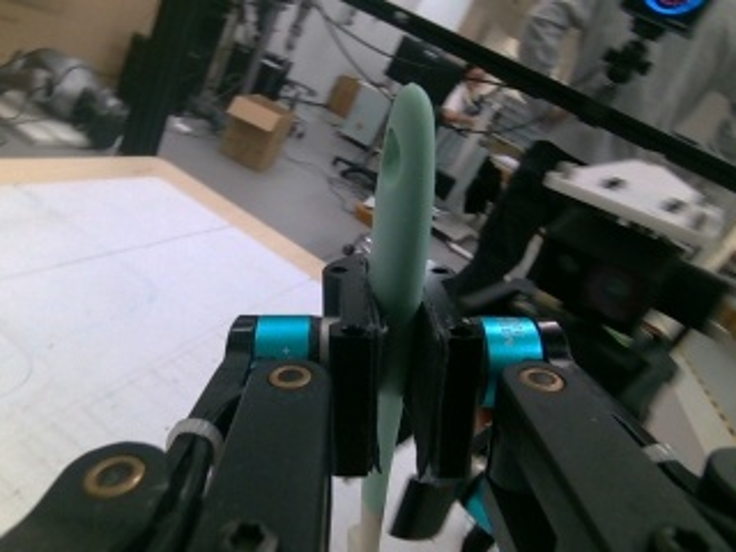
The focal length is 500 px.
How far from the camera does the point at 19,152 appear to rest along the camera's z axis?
1.808m

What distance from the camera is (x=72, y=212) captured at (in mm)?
469

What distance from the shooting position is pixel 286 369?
7.1cm

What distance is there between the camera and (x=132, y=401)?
0.314 metres

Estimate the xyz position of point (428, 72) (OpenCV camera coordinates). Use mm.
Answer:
(432, -1470, 3635)

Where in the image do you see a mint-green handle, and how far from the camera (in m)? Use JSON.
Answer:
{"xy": [396, 219], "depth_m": 0.089}

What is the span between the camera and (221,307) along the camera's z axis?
45.3 cm

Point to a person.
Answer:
(656, 56)

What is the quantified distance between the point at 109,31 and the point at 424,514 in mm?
3347

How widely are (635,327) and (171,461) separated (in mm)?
172

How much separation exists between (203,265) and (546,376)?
46.8 centimetres

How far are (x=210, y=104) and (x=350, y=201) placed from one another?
118.7 cm

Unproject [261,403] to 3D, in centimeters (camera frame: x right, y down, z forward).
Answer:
(-1.4, 1.6, 6.4)

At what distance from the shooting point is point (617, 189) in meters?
0.180

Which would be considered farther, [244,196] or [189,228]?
[244,196]

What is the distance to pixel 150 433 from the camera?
29.9 centimetres

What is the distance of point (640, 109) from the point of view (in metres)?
1.402

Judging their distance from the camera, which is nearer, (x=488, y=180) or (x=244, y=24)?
(x=244, y=24)
